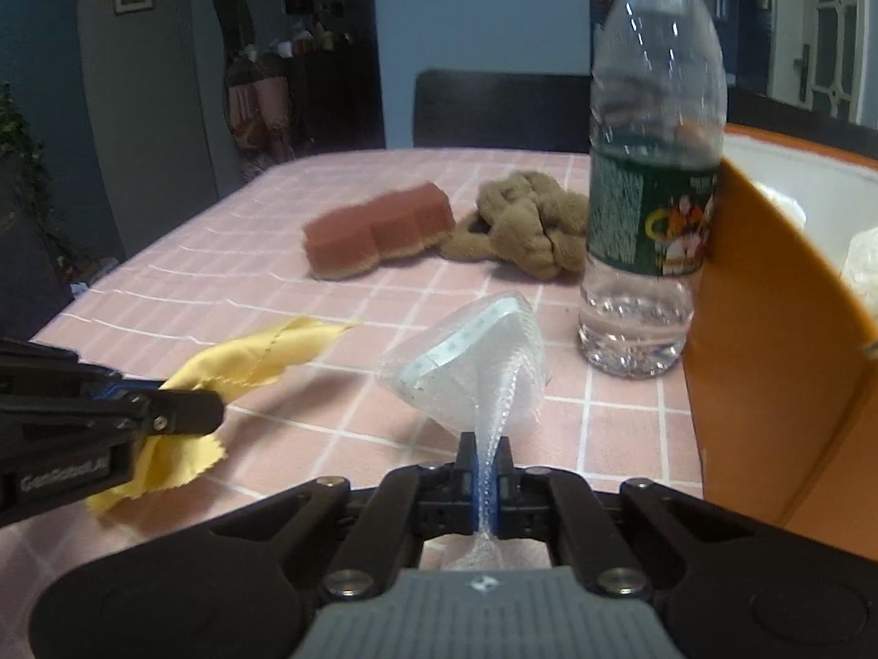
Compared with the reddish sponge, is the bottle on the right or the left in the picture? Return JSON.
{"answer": "right"}
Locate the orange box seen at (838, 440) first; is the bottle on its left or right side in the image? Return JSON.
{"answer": "left"}
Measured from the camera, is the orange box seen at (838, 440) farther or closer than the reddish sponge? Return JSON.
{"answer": "closer"}
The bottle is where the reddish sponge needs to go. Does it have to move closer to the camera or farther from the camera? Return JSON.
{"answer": "closer"}
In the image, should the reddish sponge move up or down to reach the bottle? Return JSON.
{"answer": "up"}
